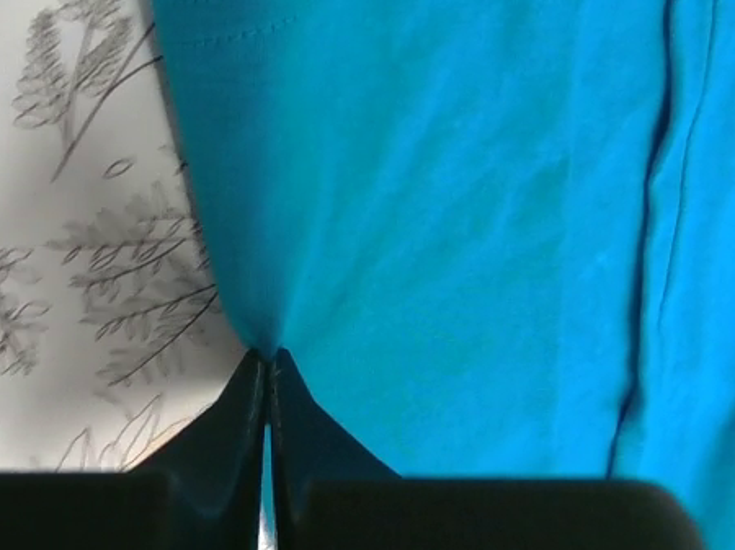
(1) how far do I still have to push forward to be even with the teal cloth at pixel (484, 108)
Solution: around 4.6 centimetres
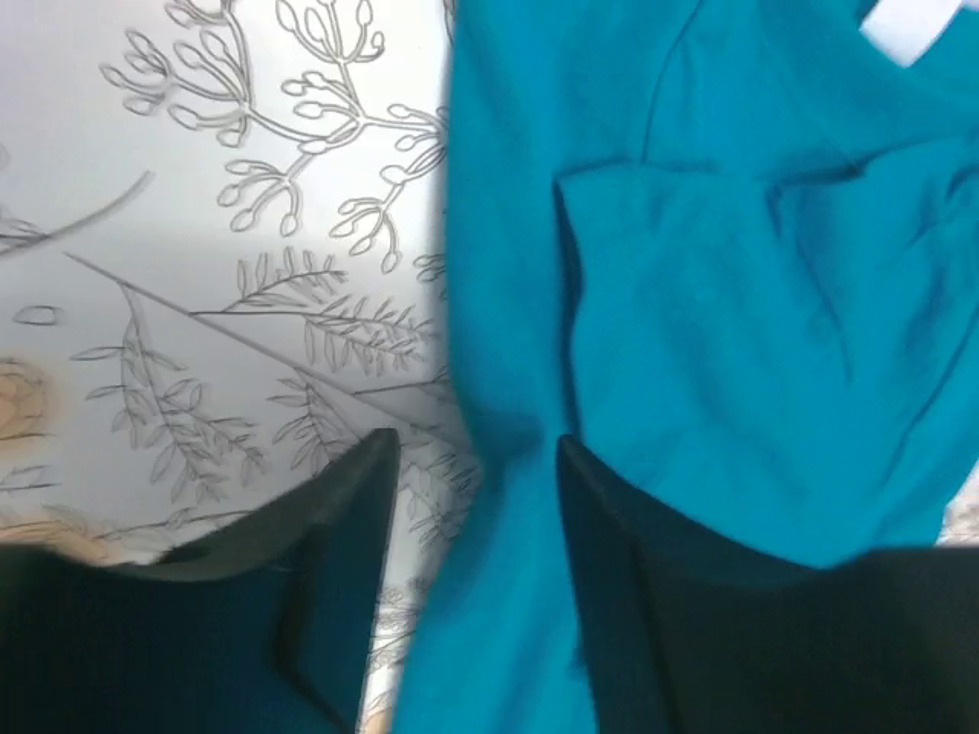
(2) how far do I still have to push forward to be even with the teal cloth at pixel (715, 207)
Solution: around 5.9 centimetres
